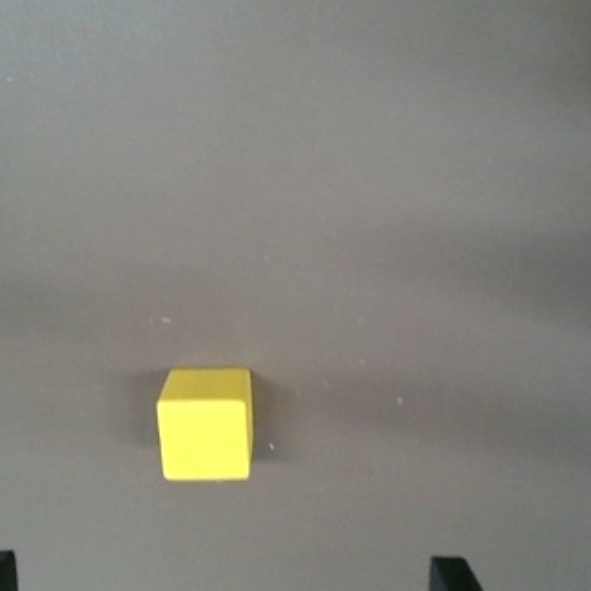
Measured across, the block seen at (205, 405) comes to 5 cm.
